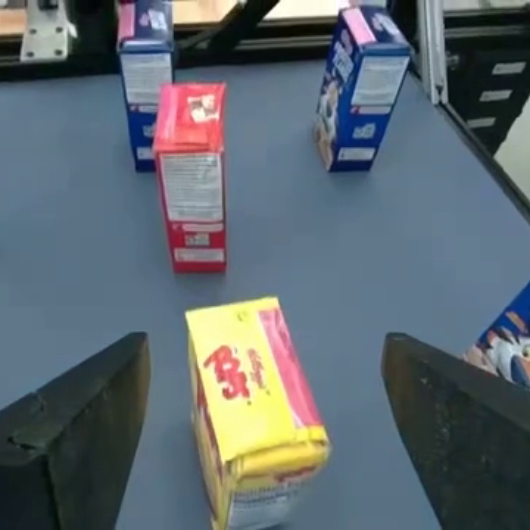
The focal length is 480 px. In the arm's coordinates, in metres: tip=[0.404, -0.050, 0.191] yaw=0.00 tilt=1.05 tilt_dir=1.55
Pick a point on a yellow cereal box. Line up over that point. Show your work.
Yellow cereal box: pixel (261, 439)
Where the gripper would land: (246, 462)
Offset right in the picture ~ 0.005 m
Offset up in the picture ~ 0.007 m
Picture right, in the arm's axes = (cos(yaw), sin(yaw)) = (cos(0.00), sin(0.00)) = (1.000, 0.000)
Picture up, in the arm's axes = (-sin(yaw), cos(yaw)) = (0.000, 1.000)
Move = offset right * picture right + offset up * picture up = 0.005 * (1.000, 0.000) + 0.007 * (0.000, 1.000) = (0.005, 0.007) m
New position = tip + move = (0.404, -0.050) + (0.005, 0.007) = (0.409, -0.043) m
Distance to move = sqrt(0.005**2 + 0.007**2) = 0.009 m
Lined up already (within 0.02 m)? 0.009 < 0.02, so yes
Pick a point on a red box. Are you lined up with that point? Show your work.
Red box: pixel (189, 122)
Where the gripper would land: (246, 462)
Offset right in the picture ~ -0.031 m
Offset up in the picture ~ 0.196 m
Picture right, in the arm's axes = (cos(yaw), sin(yaw)) = (cos(0.00), sin(0.00)) = (1.000, 0.000)
Picture up, in the arm's axes = (-sin(yaw), cos(yaw)) = (0.000, 1.000)
Move = offset right * picture right + offset up * picture up = -0.031 * (1.000, 0.000) + 0.196 * (0.000, 1.000) = (-0.031, 0.196) m
New position = tip + move = (0.404, -0.050) + (-0.031, 0.196) = (0.373, 0.146) m
Distance to move = sqrt((-0.031)**2 + 0.196**2) = 0.198 m
Lined up (within 0.02 m)? 0.198 >= 0.02, so no
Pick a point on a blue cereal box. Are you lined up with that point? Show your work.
Blue cereal box: pixel (370, 52)
Where the gripper would land: (246, 462)
Offset right in the picture ~ 0.100 m
Offset up in the picture ~ 0.301 m
Picture right, in the arm's axes = (cos(yaw), sin(yaw)) = (cos(0.00), sin(0.00)) = (1.000, 0.000)
Picture up, in the arm's axes = (-sin(yaw), cos(yaw)) = (0.000, 1.000)
Move = offset right * picture right + offset up * picture up = 0.100 * (1.000, 0.000) + 0.301 * (0.000, 1.000) = (0.100, 0.301) m
New position = tip + move = (0.404, -0.050) + (0.100, 0.301) = (0.504, 0.251) m
Distance to move = sqrt(0.100**2 + 0.301**2) = 0.317 m
Lined up (within 0.02 m)? 0.317 >= 0.02, so no
